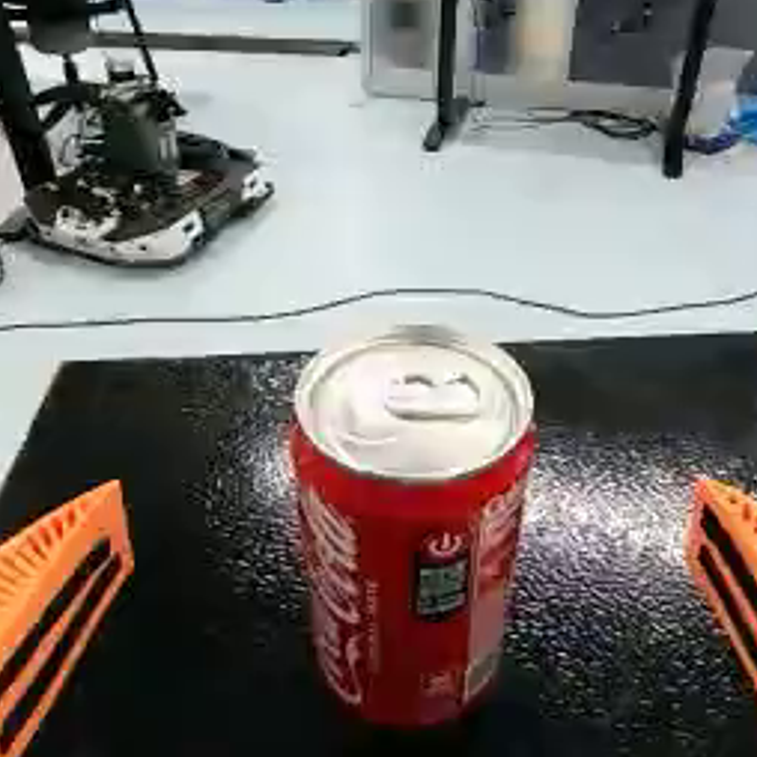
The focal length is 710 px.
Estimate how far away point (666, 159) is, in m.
2.548
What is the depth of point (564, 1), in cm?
269.7
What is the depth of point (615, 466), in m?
0.291
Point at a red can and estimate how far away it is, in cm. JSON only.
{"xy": [415, 415], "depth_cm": 16.2}
